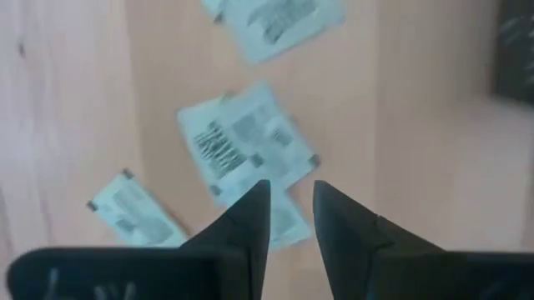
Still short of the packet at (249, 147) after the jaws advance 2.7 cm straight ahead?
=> Yes
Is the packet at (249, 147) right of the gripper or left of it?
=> Left
